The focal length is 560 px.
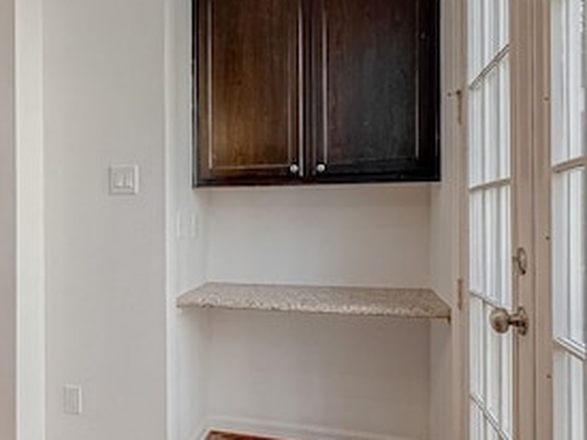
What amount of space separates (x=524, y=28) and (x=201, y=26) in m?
1.53

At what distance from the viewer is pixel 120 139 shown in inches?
88.0

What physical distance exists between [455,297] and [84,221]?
1.45m

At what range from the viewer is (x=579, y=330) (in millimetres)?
1224

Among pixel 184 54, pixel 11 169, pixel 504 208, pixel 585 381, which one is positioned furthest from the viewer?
pixel 184 54

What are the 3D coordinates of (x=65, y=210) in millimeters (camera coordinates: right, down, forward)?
(-992, -42, 2266)

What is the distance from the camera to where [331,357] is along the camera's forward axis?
9.49ft

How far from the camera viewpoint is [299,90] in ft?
8.31

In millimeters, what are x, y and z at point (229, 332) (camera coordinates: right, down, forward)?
(-357, 578, 2909)

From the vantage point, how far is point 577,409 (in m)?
1.25

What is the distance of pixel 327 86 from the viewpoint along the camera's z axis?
253 centimetres

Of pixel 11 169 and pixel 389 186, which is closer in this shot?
pixel 11 169

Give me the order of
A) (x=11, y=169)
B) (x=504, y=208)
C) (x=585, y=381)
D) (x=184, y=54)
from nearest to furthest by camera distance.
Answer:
1. (x=585, y=381)
2. (x=504, y=208)
3. (x=11, y=169)
4. (x=184, y=54)

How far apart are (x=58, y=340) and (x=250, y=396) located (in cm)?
108

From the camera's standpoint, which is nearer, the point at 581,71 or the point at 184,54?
the point at 581,71

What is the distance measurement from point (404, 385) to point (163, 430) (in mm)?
1194

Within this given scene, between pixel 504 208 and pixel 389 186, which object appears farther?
pixel 389 186

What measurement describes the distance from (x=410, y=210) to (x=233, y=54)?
43.3 inches

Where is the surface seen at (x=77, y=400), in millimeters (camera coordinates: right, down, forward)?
(-934, 782, 2271)

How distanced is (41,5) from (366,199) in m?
1.74

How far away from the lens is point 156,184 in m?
2.22

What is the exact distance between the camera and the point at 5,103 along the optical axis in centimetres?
207

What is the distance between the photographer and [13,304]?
208 centimetres
